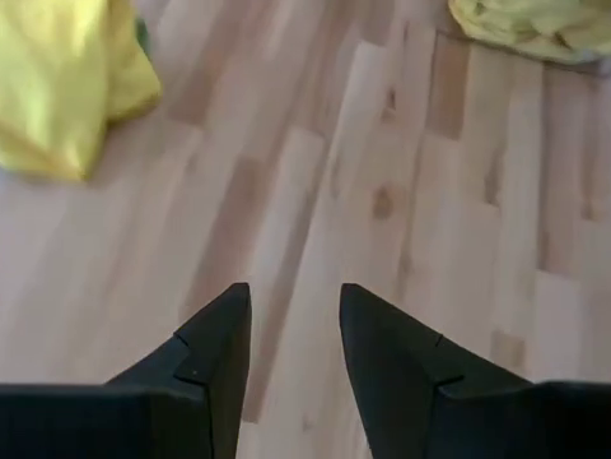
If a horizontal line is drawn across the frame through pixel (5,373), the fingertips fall above it.
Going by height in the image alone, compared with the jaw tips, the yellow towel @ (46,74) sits higher.
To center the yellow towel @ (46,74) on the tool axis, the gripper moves 7.8 inches left and 2.5 inches up.
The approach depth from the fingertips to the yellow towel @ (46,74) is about 11.0 inches.
